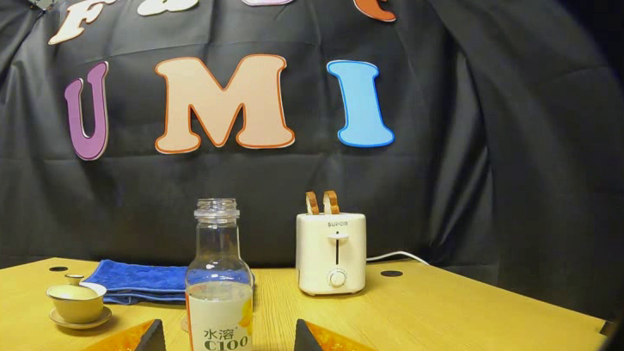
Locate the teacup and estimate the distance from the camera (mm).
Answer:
(76,304), 206 mm

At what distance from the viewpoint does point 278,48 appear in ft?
2.403

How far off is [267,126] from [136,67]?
461 mm

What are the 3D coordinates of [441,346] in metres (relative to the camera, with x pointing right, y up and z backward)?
(0.174, -0.214, -0.243)

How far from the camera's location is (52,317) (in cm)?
18.7

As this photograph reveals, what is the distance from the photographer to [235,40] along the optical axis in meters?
0.719

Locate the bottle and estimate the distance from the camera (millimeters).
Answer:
[219, 297], 193 millimeters

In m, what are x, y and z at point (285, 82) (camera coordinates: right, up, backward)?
(-0.058, 0.290, -0.714)

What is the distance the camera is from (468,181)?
2.389 feet

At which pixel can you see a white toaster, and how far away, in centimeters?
[332,252], 46.5 centimeters

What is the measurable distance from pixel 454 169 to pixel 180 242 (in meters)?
0.806

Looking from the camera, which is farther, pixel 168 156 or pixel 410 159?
pixel 410 159

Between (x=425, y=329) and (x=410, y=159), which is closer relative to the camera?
(x=425, y=329)

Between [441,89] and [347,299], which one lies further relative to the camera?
[441,89]

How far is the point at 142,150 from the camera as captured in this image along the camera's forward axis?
62.9cm

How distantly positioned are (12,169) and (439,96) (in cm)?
146.5

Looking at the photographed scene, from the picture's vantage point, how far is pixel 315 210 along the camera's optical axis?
55.6 centimetres

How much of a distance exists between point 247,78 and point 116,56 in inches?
17.91

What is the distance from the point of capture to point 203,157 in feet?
2.168

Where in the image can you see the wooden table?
[460,320]

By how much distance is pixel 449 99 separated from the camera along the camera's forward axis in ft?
2.535
